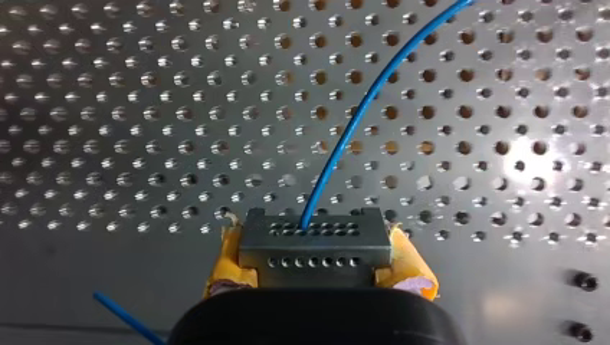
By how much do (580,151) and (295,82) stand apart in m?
0.161

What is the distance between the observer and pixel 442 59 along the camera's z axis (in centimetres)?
23.8

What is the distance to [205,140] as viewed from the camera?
0.846ft

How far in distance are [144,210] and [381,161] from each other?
0.484ft

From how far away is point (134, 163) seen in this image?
265 millimetres

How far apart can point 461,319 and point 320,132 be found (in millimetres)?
137

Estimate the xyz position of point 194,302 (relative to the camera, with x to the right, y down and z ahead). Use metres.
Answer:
(-0.070, 0.074, 0.273)

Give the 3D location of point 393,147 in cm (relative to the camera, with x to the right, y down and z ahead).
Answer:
(5.0, -2.1, 24.9)

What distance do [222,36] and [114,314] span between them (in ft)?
0.612

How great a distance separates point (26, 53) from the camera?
0.862 ft

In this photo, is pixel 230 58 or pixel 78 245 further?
pixel 78 245

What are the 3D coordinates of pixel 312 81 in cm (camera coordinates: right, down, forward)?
(0.3, -5.9, 24.7)

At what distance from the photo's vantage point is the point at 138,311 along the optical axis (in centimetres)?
27.8

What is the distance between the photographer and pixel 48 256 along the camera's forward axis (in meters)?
0.279

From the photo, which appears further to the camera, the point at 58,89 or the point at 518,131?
the point at 58,89

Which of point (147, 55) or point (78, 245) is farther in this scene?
point (78, 245)

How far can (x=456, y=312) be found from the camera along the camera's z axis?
0.255 m

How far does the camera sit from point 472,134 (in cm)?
24.1

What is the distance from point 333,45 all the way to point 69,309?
0.236 m

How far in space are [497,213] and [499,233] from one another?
0.012 metres

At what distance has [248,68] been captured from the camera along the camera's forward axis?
0.250m
